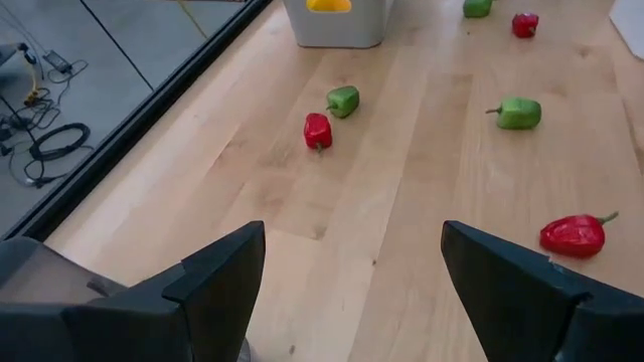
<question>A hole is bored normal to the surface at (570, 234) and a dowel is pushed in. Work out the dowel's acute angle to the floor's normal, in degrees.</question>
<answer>approx. 21°</answer>
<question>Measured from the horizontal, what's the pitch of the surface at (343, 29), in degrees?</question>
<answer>approx. 88°</answer>
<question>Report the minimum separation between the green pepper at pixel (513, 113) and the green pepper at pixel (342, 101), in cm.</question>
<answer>approx. 12.9 centimeters</answer>
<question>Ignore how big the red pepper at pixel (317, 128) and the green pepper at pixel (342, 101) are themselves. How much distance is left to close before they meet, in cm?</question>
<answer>approx. 2.2 centimeters</answer>
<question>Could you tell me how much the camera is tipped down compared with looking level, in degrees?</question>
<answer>approx. 50°</answer>
